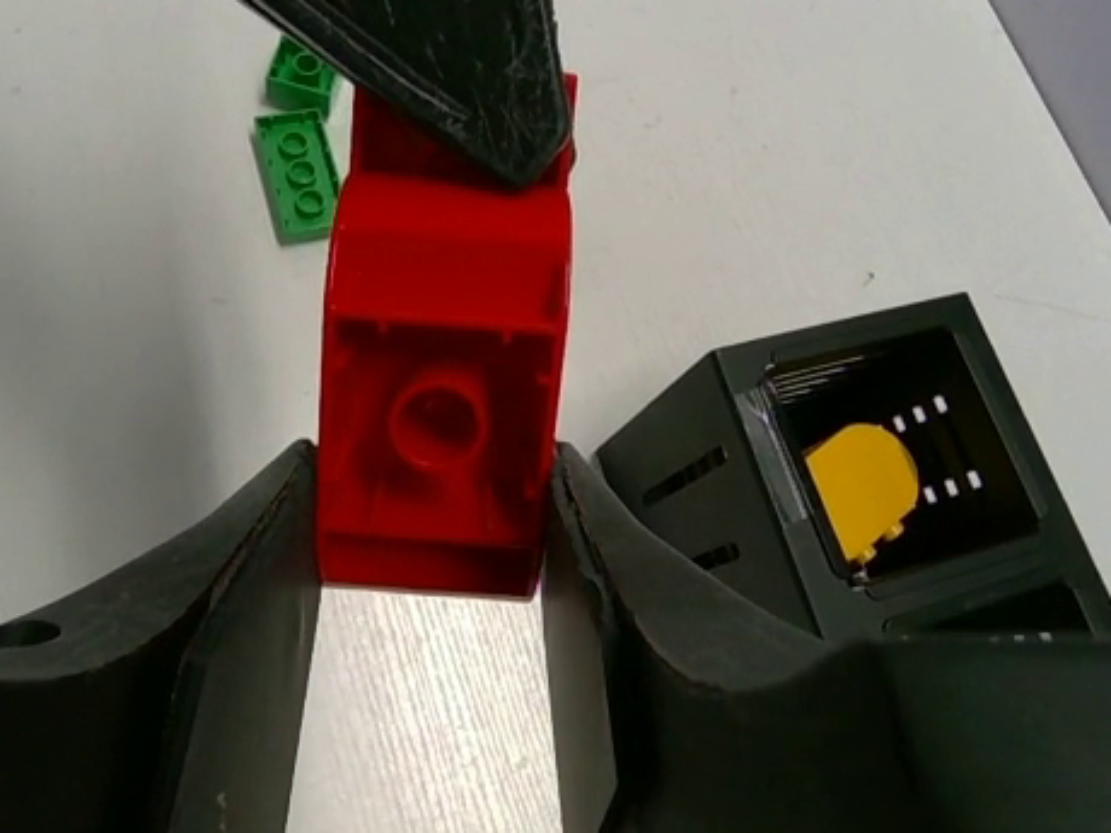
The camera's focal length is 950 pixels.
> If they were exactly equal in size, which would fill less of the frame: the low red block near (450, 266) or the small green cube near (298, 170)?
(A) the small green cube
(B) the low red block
(A)
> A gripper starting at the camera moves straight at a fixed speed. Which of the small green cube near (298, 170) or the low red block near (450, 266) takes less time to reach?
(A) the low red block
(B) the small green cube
(A)
